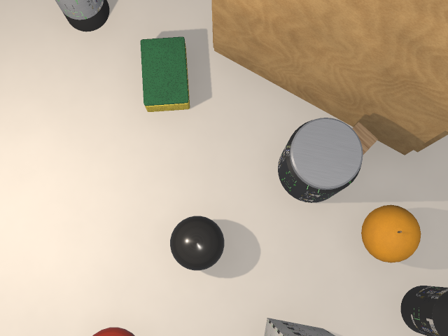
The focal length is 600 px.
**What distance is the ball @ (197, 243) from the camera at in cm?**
70.5 cm.

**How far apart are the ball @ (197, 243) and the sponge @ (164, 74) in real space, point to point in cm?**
22.2 cm.

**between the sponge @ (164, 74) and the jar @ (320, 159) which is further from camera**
The sponge.

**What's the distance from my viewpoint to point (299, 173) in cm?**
66.3 cm.

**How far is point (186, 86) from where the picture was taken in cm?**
76.6 cm.

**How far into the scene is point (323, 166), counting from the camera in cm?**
66.4 cm.

